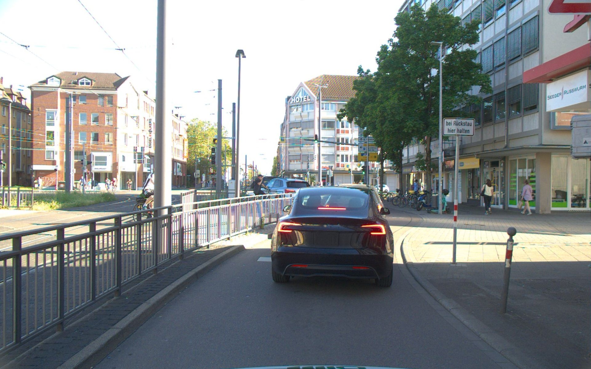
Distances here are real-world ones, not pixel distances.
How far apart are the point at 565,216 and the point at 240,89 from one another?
696 inches

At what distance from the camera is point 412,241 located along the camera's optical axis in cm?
1304

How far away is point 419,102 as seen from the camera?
28.1 m

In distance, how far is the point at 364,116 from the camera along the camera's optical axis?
34.3m

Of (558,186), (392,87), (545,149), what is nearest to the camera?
(545,149)

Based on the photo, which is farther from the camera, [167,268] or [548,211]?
[548,211]

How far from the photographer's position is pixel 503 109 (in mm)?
31194

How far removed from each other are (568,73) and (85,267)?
8398mm

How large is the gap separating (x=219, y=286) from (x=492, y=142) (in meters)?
28.1

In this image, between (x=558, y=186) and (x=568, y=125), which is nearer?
(x=568, y=125)

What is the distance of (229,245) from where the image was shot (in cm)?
1078

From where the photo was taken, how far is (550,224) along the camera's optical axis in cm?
1971

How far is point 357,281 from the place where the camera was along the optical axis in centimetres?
731

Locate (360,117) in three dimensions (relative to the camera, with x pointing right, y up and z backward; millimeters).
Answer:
(4644, 4717, -38114)

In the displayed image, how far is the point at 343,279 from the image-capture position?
769 cm

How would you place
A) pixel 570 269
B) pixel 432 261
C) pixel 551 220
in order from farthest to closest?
1. pixel 551 220
2. pixel 432 261
3. pixel 570 269

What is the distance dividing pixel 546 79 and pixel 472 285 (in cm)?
427

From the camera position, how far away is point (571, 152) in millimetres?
25742

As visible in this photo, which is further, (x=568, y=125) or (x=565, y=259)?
(x=568, y=125)

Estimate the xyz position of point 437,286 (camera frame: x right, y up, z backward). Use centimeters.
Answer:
(203, -149, -737)

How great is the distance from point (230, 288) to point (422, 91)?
80.5 feet

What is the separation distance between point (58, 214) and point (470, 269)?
17.8 meters

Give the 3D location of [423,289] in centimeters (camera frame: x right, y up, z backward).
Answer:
(181, -152, -732)
